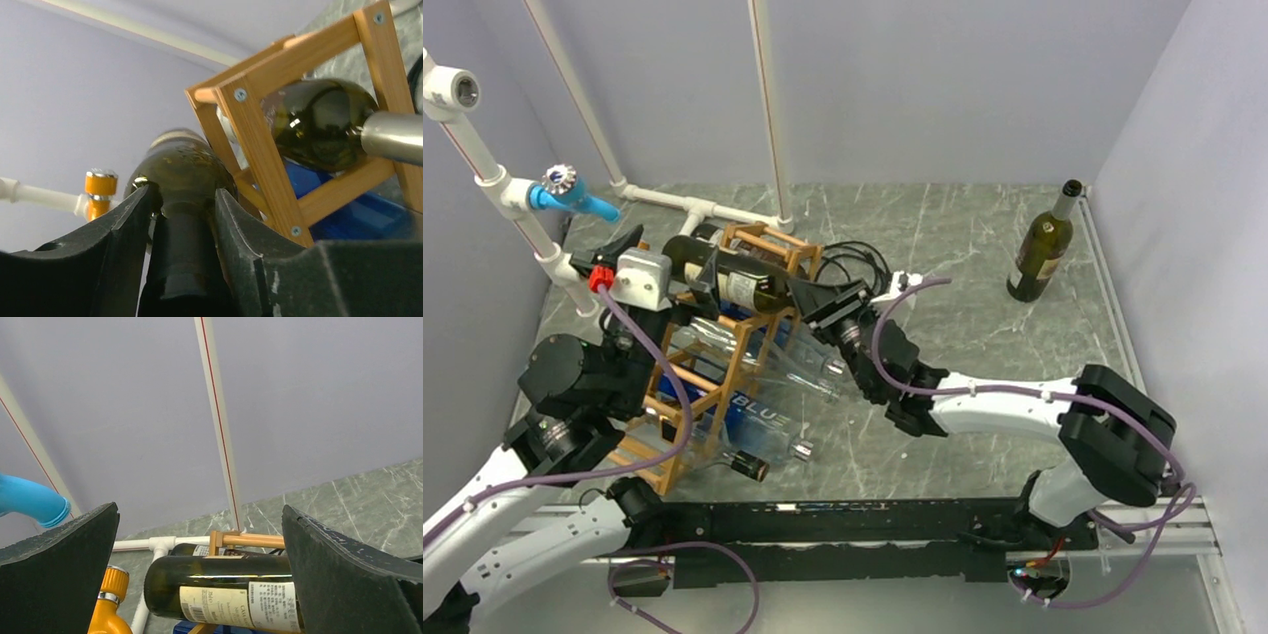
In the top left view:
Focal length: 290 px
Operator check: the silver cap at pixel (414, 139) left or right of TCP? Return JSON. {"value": "right"}
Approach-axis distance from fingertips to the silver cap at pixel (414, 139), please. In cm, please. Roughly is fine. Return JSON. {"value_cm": 2}
